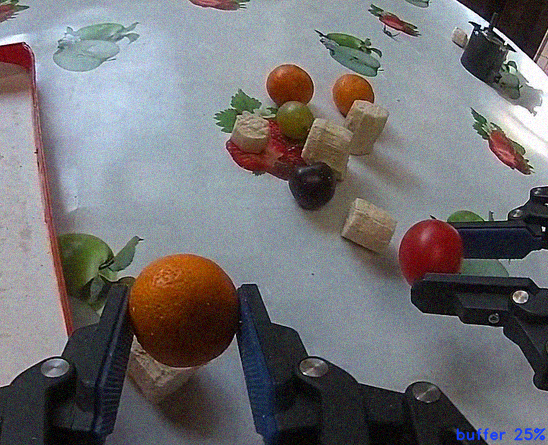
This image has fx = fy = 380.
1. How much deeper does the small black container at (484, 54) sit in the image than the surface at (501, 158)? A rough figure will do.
8cm.
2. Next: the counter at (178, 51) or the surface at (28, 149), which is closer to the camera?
The surface at (28, 149).
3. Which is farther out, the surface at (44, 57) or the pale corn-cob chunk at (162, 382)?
The surface at (44, 57).
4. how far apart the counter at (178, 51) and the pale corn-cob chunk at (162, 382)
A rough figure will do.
28cm.
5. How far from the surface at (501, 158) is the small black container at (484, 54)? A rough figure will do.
18cm.
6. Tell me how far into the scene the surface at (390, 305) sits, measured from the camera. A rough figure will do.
21cm.
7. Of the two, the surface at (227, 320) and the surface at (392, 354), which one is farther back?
The surface at (392, 354).
